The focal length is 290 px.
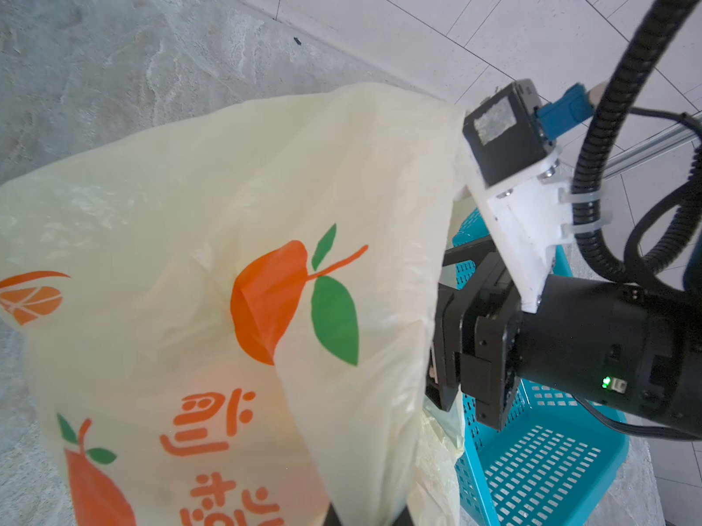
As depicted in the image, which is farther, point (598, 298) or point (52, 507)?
point (52, 507)

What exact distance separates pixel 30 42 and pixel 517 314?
42.7 cm

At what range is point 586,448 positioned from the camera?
34.5 centimetres

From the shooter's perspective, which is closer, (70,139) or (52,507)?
(52,507)

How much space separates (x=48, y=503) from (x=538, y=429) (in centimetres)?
51.2

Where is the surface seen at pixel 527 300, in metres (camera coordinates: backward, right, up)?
(-0.114, 0.071, -0.014)

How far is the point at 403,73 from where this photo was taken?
501mm

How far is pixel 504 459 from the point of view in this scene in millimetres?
362

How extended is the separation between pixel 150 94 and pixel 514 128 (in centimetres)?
34.9

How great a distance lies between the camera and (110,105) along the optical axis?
0.951ft

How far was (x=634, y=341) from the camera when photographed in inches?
4.09

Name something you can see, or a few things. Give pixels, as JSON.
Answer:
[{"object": "teal mesh basket", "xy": [539, 455]}]

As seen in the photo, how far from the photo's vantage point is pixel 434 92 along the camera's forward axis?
1.763ft

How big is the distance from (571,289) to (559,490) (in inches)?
12.71

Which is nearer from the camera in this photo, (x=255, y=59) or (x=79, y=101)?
(x=79, y=101)

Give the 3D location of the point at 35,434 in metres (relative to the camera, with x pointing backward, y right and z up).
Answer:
(-0.215, -0.224, -0.115)

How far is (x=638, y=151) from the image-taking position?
2.142 feet

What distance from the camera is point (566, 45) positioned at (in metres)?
0.461
